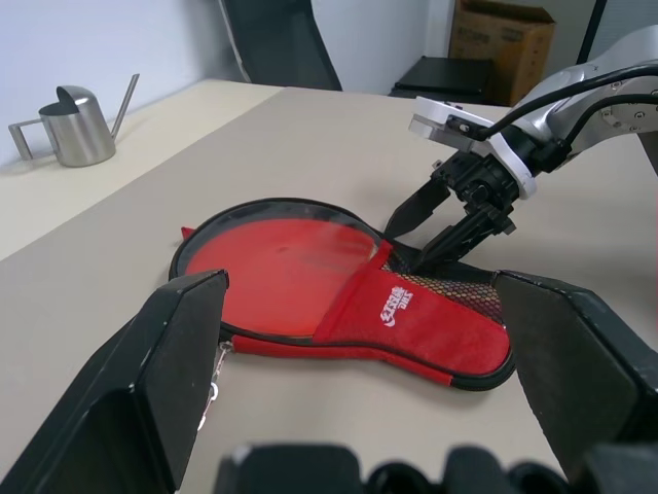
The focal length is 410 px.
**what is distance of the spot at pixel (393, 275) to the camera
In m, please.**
0.309 metres

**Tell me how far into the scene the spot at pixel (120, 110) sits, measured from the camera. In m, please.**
0.614 metres

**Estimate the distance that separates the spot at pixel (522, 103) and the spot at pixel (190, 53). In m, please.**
0.818 metres

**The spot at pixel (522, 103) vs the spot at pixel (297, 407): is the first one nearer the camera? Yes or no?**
no

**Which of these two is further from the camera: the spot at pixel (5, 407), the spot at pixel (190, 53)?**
the spot at pixel (190, 53)

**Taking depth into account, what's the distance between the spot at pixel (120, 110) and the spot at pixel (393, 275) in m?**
0.532 metres

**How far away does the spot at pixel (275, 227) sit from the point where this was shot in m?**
0.389 metres

